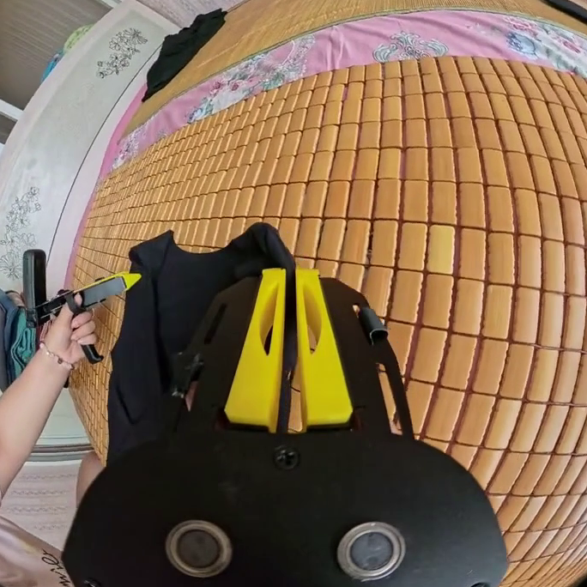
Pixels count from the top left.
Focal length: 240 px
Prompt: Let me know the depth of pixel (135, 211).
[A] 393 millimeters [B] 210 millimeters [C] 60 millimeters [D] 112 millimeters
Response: [A] 393 millimeters

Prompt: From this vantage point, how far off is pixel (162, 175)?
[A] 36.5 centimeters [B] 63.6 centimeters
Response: [A] 36.5 centimeters

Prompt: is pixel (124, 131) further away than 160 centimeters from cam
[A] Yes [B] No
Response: [B] No

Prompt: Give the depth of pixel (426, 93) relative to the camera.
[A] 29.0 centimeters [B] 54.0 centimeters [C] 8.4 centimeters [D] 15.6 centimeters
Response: [D] 15.6 centimeters

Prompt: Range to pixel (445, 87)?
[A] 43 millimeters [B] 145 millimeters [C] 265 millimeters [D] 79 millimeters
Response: [B] 145 millimeters

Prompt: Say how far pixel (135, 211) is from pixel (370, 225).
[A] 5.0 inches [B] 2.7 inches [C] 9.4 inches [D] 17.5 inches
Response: [D] 17.5 inches

